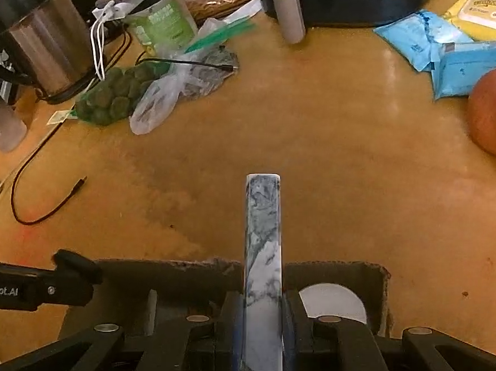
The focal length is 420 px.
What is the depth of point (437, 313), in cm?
27.4
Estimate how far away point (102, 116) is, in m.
0.567
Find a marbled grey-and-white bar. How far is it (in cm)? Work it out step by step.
Location: (262, 260)
Opposite edges: (245, 294), (281, 294)
Span in pixels = 281 - 245 = 36 px
True span ≈ 1.1 cm
Distance = focal length · true span / span in pixels = 420 · 1.1 / 36 = 12.8 cm
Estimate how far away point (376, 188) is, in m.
0.357
